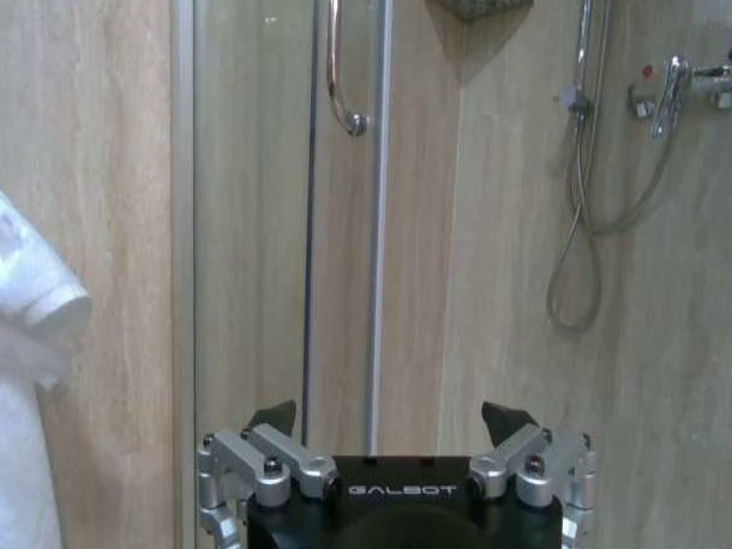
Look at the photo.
Query: Roughly how far is the surface at (617,132) from the towel at (24,351) in the actual scene? Give it in inches. Digits only.
Result: 43.6
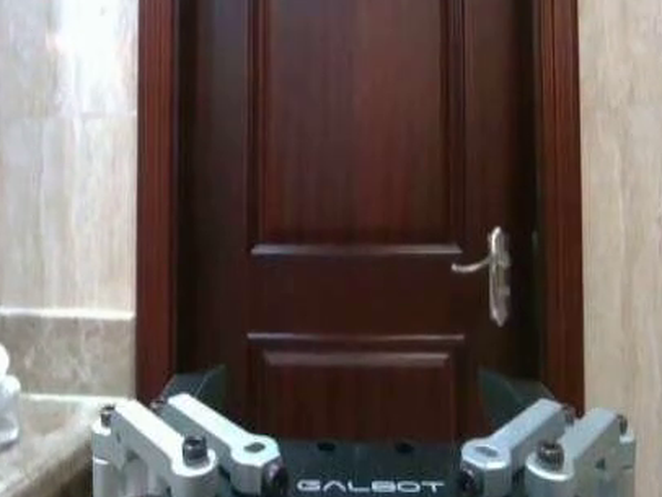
Query: Roughly how far is the surface at (641,297) from the surface at (414,416) in the actual scene? Give it in inches. Digits only.
Result: 17.8
